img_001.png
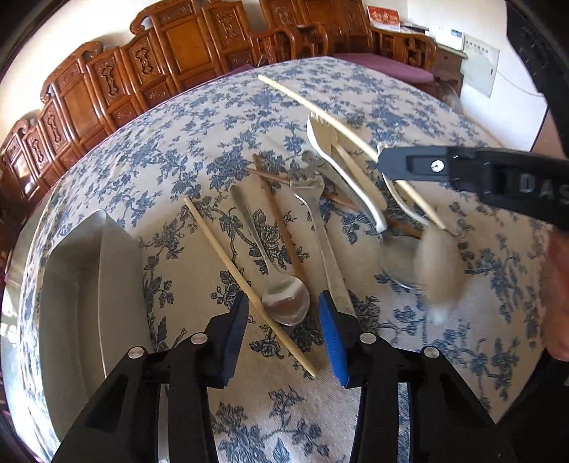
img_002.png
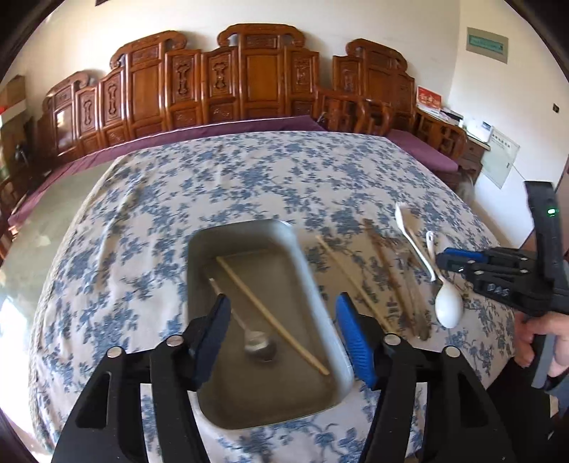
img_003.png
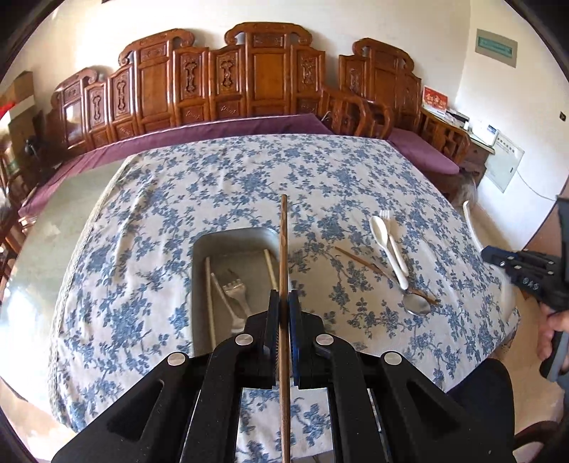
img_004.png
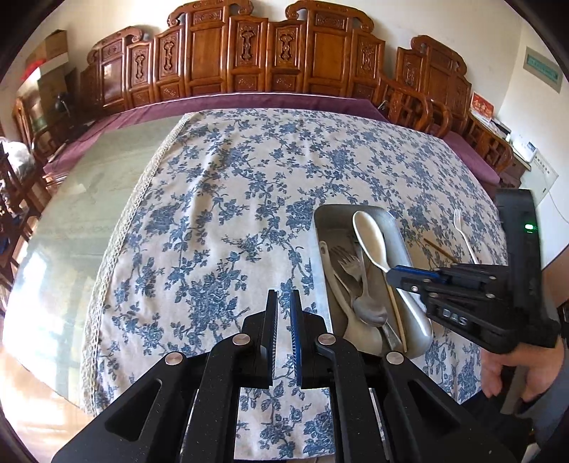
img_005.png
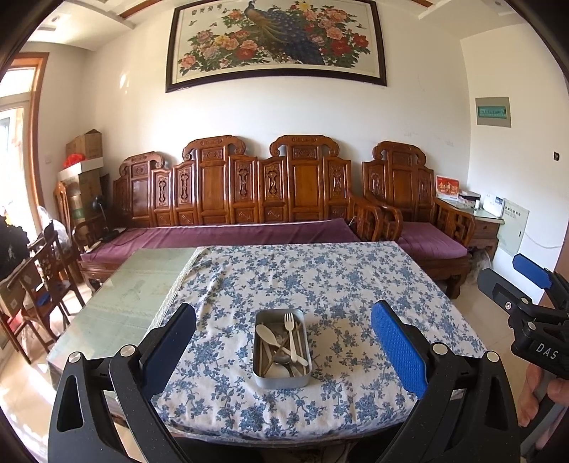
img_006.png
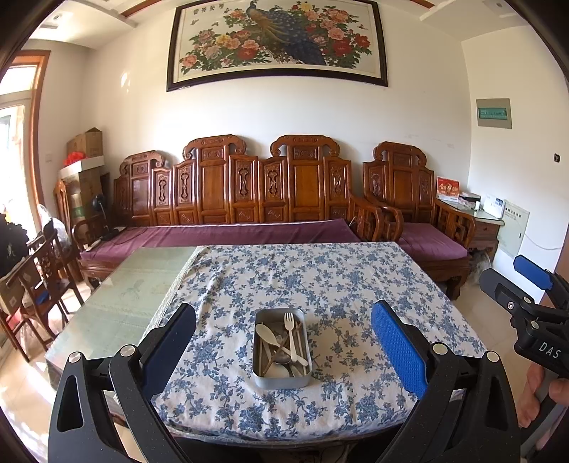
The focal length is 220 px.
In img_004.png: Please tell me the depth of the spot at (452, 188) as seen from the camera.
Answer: Roughly 17.6 inches.
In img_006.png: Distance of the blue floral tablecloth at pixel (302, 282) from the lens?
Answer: About 29.5 inches from the camera.
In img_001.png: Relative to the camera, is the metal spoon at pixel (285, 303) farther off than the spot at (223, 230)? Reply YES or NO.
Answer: NO
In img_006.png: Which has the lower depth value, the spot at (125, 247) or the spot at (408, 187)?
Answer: The spot at (125, 247) is nearer.
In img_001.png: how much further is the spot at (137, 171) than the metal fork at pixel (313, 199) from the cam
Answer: Approximately 3.8 inches.
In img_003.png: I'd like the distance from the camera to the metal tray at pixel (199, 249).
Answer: Around 11.6 inches.
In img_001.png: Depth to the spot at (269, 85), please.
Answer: Somewhere near 14.4 inches.
